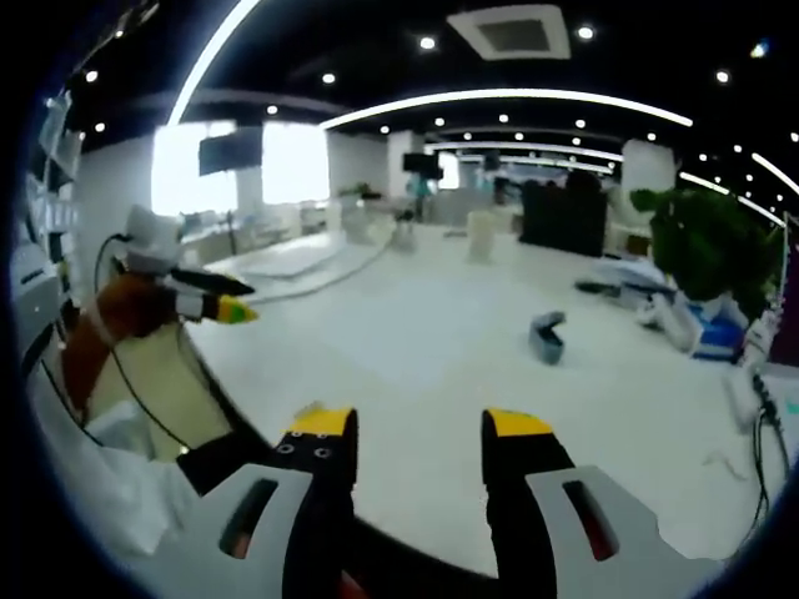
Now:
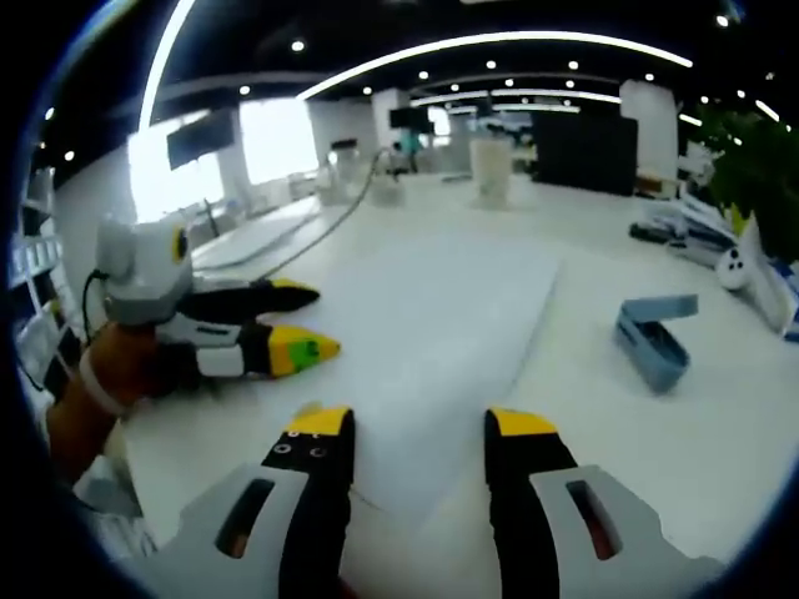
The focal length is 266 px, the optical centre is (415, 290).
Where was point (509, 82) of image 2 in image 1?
[519, 136]
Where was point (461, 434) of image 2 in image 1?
[441, 365]
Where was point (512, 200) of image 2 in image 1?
[495, 257]
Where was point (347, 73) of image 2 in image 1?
[368, 110]
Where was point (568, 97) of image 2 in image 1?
[573, 154]
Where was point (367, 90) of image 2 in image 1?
[385, 129]
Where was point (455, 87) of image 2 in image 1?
[467, 136]
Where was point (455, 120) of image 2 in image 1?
[463, 168]
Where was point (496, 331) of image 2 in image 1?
[463, 330]
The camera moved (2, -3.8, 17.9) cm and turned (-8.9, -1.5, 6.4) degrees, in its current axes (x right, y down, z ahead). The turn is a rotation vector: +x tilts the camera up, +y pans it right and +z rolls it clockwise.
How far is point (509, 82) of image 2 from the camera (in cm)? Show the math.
In image 1: (519, 136)
Lens distortion: too large to triangulate
Depth: about 427.4 cm
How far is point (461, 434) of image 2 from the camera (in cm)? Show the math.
In image 1: (441, 365)
Lens distortion: too large to triangulate
Depth: about 11.6 cm
